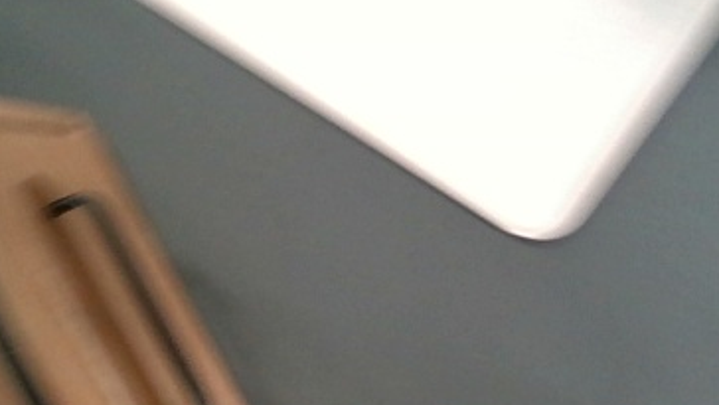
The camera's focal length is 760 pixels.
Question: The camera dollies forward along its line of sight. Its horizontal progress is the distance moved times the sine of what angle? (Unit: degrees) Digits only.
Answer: 8

